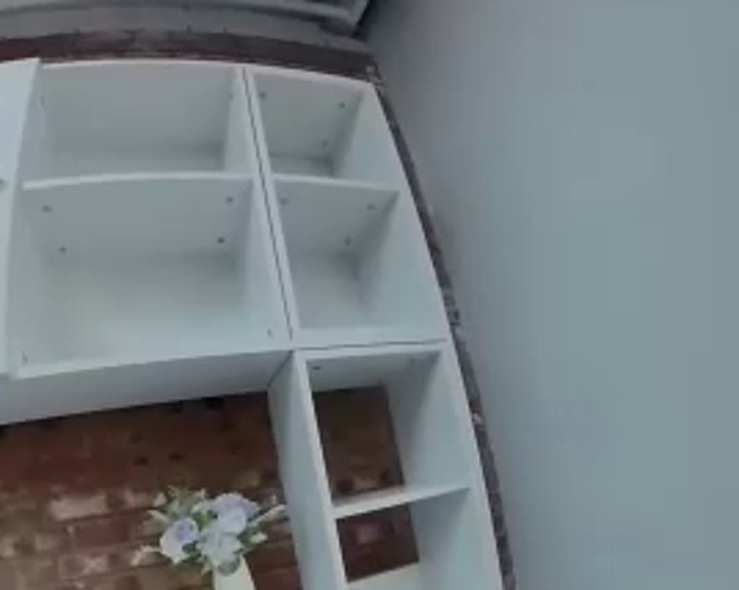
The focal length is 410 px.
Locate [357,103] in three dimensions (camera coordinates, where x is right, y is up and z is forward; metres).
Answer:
(-0.023, 0.469, 1.047)

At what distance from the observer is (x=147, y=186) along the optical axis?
2.247 feet

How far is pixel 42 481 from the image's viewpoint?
0.61 meters

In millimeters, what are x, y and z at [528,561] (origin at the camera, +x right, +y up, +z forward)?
(435, -649, 900)

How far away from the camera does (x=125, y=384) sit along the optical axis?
588 mm

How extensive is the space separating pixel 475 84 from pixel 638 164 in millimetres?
550

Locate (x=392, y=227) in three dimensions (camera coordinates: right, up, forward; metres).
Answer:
(0.049, 0.142, 0.913)

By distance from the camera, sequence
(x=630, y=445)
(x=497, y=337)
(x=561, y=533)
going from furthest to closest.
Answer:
(x=497, y=337) → (x=561, y=533) → (x=630, y=445)

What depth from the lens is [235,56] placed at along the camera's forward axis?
4.648ft

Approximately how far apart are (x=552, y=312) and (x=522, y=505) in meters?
0.48

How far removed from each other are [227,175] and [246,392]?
448 millimetres

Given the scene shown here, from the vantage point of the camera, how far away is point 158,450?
0.74 meters

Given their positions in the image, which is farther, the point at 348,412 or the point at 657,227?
the point at 348,412

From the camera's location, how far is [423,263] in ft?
2.75

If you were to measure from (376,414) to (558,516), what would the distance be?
1.653 feet

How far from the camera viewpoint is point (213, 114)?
953mm

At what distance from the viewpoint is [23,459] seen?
616 mm

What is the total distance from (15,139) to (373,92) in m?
0.76

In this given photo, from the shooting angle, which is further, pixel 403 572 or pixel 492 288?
pixel 492 288

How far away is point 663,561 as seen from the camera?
2.006 feet

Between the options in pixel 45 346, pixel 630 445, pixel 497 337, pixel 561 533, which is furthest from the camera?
pixel 497 337

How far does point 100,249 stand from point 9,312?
0.32 metres

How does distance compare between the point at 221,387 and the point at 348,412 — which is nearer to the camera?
the point at 221,387
